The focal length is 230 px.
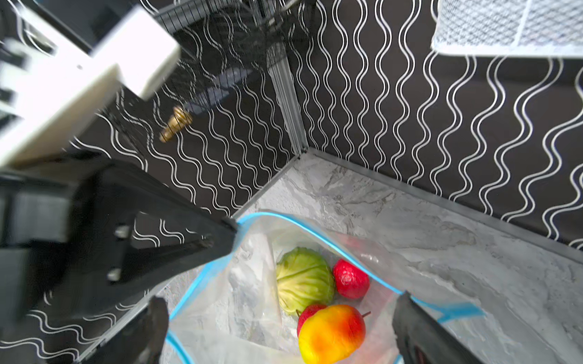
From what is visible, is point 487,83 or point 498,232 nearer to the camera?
point 487,83

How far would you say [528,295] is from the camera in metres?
0.339

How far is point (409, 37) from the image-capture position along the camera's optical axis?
0.369m

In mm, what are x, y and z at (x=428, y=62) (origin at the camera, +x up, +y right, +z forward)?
(178, 215, 374)

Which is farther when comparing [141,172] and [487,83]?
[487,83]

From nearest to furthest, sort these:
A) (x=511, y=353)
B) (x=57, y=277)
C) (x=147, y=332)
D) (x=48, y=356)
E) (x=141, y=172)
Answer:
(x=147, y=332) → (x=57, y=277) → (x=141, y=172) → (x=511, y=353) → (x=48, y=356)

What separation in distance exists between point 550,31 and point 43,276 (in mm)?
323

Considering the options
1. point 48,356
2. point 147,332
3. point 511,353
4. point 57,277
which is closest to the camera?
point 147,332

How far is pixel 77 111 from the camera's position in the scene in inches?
3.88

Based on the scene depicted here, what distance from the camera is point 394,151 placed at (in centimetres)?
51.7

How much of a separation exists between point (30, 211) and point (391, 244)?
0.457 meters

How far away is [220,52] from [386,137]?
0.391 m

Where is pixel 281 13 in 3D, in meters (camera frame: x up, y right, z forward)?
(0.259, -0.017, 0.374)

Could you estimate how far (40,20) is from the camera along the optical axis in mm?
87

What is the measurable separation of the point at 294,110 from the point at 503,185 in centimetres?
46.6

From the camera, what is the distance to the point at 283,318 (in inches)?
15.55

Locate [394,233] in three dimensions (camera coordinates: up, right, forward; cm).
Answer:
(-9.0, 19.0, 44.6)

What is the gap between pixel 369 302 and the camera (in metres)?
0.380

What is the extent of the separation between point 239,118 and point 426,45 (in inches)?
15.52

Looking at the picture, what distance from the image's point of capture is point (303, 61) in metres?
0.540

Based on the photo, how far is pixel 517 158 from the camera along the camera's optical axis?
14.49 inches

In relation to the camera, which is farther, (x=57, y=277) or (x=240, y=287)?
(x=240, y=287)

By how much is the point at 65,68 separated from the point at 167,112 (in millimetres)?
387
